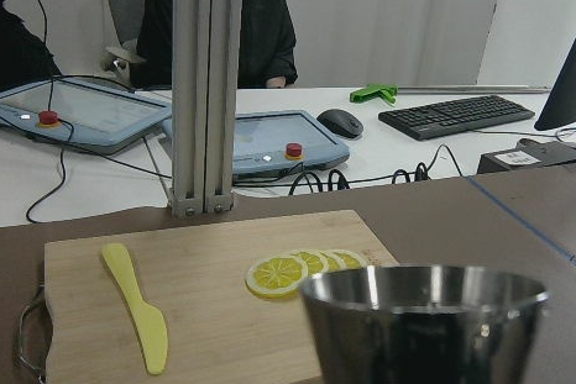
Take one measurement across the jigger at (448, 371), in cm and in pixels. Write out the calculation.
True size ≈ 7.5 cm
Endpoints: (321, 371), (523, 371)
Apparent size = 523 - 321 = 202 px
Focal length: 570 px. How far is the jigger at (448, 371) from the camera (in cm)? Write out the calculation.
Depth = focal length * true size / apparent size = 570 * 7.5 / 202 = 21.2 cm
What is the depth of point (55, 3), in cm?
215.9
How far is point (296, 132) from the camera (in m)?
1.11
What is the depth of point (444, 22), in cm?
258.7
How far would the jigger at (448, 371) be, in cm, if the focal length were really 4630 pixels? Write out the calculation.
Depth = focal length * true size / apparent size = 4630 * 7.5 / 202 = 171.9 cm
